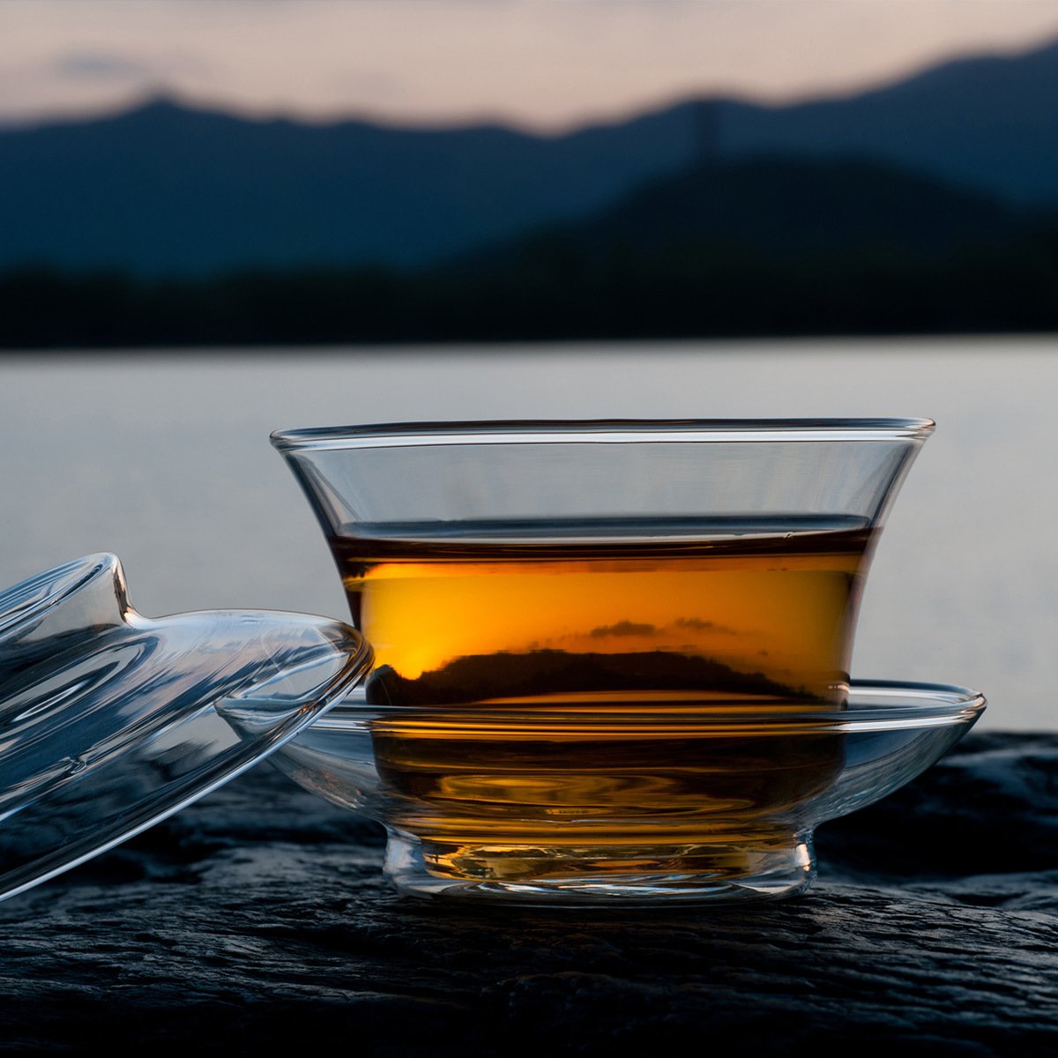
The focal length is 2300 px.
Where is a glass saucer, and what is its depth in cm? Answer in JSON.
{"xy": [617, 793], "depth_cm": 33.4}
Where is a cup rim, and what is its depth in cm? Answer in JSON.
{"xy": [604, 434], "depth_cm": 33.9}
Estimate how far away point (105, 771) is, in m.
0.316
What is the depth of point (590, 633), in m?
0.338
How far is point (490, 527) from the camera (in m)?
0.347
